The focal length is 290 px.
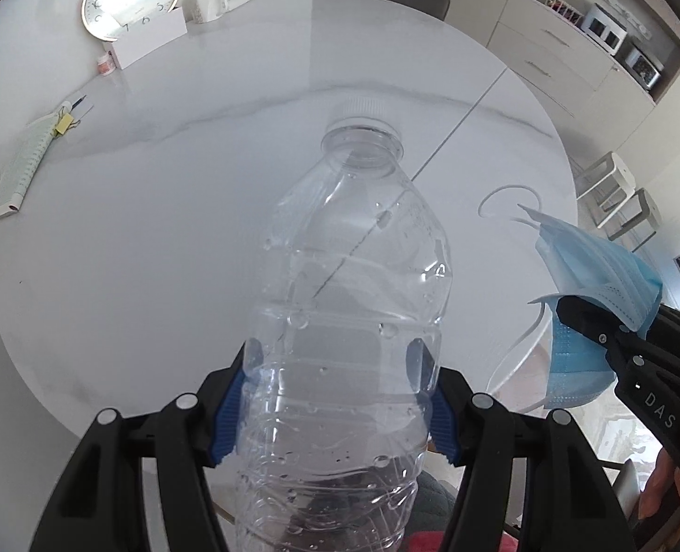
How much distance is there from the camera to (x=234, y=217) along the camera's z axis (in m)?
0.29

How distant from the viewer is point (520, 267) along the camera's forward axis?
0.30 metres

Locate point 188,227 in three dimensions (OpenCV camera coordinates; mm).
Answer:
(-164, -53, 279)

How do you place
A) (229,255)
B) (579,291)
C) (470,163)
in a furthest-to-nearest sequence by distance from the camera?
(470,163) > (229,255) > (579,291)

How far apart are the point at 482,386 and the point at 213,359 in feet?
0.86

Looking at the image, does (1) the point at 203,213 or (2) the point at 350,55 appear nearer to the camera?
(1) the point at 203,213

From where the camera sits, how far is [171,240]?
0.894 feet

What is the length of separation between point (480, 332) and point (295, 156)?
0.944ft

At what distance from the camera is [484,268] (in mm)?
297

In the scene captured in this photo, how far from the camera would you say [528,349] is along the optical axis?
265 millimetres

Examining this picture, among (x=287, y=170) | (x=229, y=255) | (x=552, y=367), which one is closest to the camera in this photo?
(x=552, y=367)

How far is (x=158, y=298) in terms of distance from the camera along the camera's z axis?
250 millimetres

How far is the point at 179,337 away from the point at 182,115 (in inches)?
12.93

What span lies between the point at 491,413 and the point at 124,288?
1.084ft

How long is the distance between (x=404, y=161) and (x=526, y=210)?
18.3 cm

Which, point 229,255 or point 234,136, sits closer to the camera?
point 229,255

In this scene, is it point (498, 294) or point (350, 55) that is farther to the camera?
point (350, 55)

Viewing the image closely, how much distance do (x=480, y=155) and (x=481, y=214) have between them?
11.2 centimetres

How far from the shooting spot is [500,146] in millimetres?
378

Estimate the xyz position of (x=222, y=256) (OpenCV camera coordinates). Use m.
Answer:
(-0.118, -0.020, 0.272)

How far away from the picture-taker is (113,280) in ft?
0.82

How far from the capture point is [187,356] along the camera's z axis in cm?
23.6

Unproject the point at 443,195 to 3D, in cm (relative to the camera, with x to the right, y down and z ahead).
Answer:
(12.6, -9.8, 32.5)
